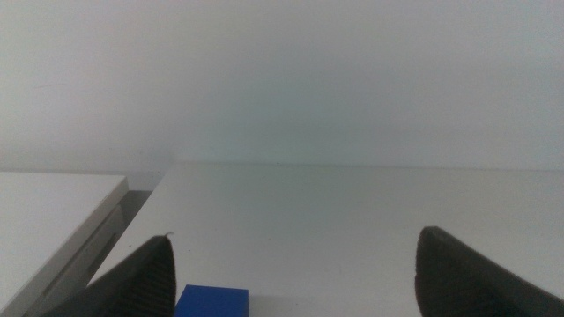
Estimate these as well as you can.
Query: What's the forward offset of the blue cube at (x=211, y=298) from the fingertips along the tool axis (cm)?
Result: Approx. 14.4 cm.
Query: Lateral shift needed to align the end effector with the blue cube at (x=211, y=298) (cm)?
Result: Left by 5.8 cm.
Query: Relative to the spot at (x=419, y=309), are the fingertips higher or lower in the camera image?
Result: Higher.
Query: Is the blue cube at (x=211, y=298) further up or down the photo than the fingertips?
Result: Down.
